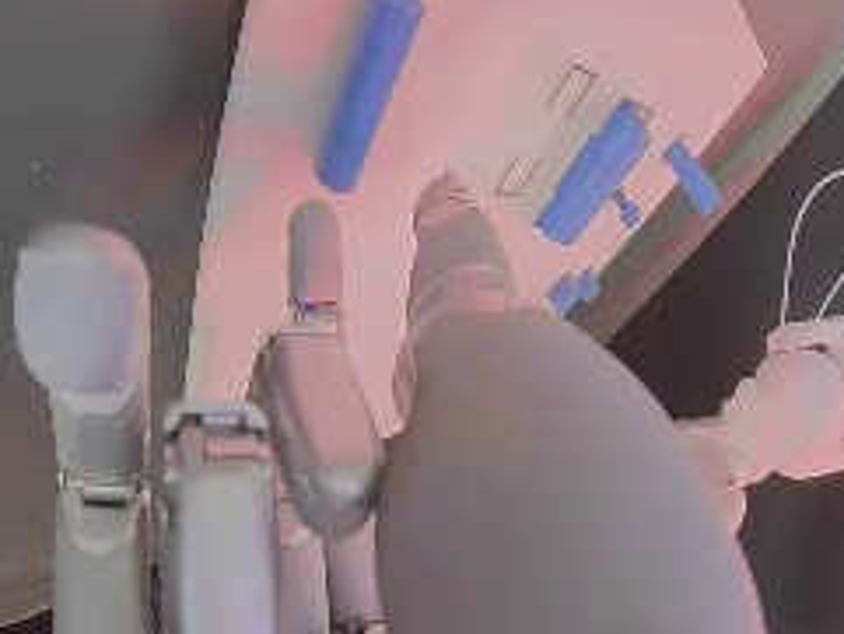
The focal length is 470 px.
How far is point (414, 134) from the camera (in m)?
0.156
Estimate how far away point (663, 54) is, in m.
0.195
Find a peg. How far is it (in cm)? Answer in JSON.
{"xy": [365, 85], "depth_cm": 11.2}
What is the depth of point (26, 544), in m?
0.217
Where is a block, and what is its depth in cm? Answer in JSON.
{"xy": [597, 166], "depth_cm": 19.1}
